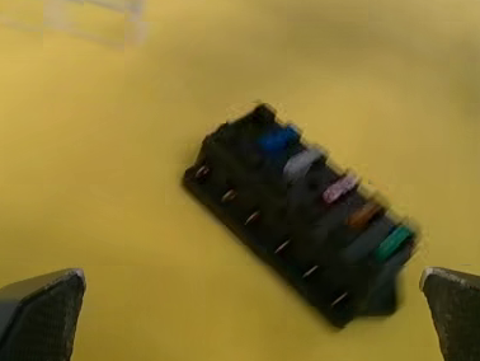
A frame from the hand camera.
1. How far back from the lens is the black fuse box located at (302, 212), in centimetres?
20.1 cm.
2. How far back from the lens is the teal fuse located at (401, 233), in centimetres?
20.2 cm.
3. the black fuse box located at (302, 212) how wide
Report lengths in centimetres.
5.2 cm.
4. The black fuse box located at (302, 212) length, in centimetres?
10.7 cm.
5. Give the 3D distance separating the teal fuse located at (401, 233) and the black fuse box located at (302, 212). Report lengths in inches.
1.6 in.
